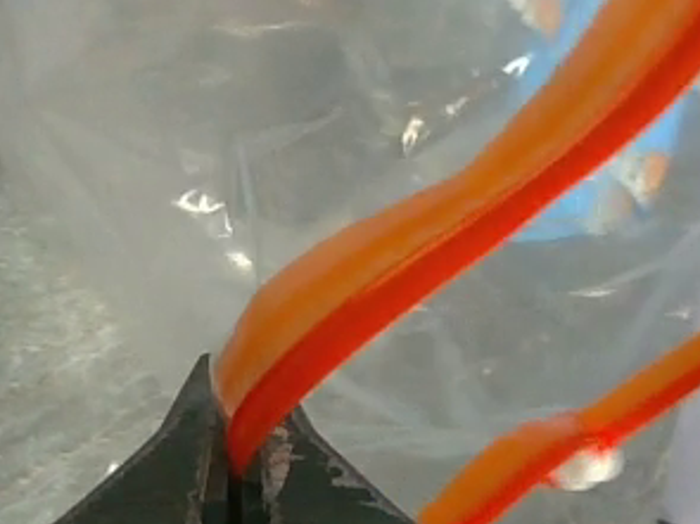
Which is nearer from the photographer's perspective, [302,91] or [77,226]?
[77,226]

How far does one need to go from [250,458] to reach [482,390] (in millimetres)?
443

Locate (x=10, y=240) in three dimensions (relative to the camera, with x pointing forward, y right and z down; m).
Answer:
(0.290, -0.110, -0.007)

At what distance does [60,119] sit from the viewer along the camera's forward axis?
298mm

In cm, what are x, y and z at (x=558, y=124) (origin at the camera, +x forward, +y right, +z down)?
(11.1, 2.4, -1.6)

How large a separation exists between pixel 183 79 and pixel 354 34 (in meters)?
0.095

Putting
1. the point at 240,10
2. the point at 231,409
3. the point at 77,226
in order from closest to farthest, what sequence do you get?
the point at 231,409 < the point at 77,226 < the point at 240,10

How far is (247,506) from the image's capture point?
88 millimetres

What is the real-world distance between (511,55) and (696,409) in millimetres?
433

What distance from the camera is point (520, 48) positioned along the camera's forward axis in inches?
19.38

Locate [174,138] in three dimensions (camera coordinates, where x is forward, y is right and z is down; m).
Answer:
(0.334, -0.064, -0.045)

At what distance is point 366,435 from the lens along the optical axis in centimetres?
45.7

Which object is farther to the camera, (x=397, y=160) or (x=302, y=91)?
(x=397, y=160)

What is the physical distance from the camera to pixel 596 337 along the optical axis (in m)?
0.632

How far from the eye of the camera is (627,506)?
0.730 metres

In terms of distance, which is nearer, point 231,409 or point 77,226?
point 231,409

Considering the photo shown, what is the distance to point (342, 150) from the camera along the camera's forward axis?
39.7 cm

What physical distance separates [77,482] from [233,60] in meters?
0.167

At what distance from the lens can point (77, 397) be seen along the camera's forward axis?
1.052 feet

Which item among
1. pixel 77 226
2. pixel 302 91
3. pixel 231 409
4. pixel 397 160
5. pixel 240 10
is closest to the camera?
pixel 231 409

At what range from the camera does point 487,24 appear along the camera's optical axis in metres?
0.469

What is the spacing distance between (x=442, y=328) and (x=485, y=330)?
0.136 ft

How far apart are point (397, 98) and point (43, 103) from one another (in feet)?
0.586
